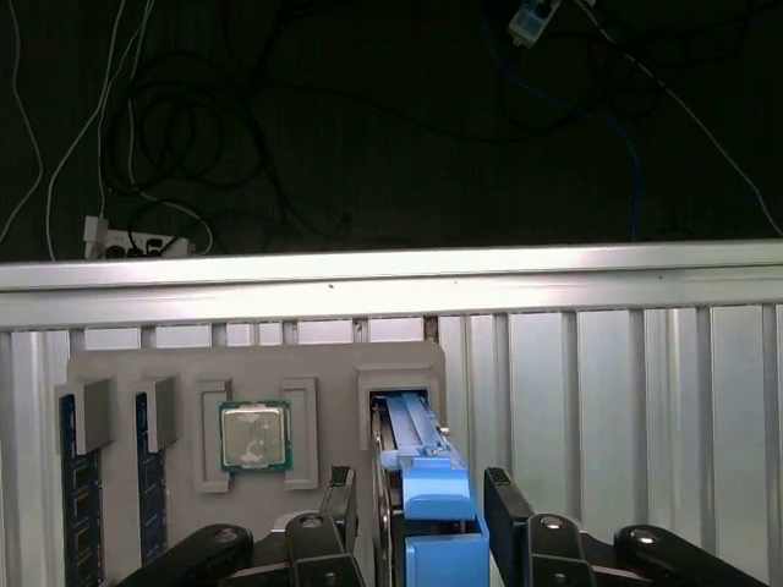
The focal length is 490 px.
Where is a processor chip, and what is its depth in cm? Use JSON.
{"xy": [255, 435], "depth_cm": 25.3}
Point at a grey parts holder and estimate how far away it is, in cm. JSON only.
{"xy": [124, 368], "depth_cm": 26.3}
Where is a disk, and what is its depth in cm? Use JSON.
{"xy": [427, 491], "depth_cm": 12.2}
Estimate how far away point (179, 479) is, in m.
0.27
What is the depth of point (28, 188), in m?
1.09
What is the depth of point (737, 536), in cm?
28.3
